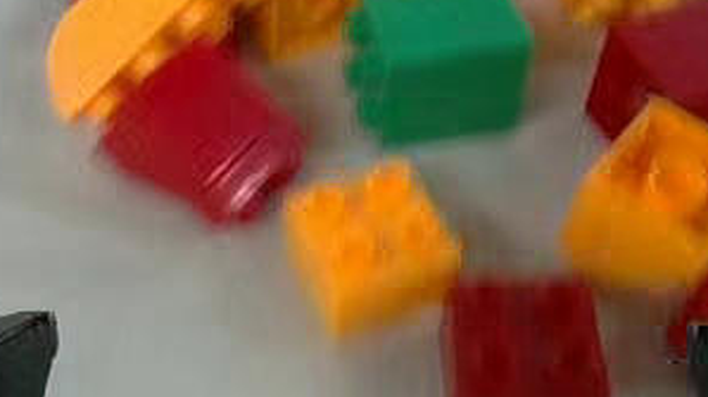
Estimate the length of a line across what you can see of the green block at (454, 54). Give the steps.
Actual size ~ 4.8 cm
Edges: (344, 69), (530, 45)
Apparent size = sqrt((530 - 344)**2 + (69 - 45)**2) = 188 px
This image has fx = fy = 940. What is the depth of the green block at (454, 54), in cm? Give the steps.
Depth = focal length * actual size / apparent size = 940 * 4.8 / 188 = 24.0 cm
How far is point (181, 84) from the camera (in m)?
0.236
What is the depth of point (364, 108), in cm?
24.8
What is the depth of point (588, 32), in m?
0.281
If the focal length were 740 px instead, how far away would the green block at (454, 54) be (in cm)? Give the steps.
Depth = focal length * actual size / apparent size = 740 * 4.8 / 188 = 18.9 cm
